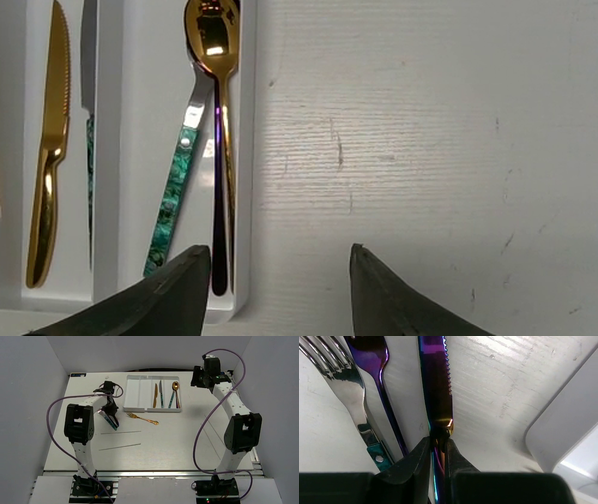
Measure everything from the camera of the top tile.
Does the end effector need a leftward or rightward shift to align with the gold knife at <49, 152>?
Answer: Left.
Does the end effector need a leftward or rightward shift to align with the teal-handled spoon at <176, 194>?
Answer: Left.
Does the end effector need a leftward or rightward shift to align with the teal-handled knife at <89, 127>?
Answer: Left.
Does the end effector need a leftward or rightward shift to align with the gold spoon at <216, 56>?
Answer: Left.
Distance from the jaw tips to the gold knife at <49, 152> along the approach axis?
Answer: 6.7 in.
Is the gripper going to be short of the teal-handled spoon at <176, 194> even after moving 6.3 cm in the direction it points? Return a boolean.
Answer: True
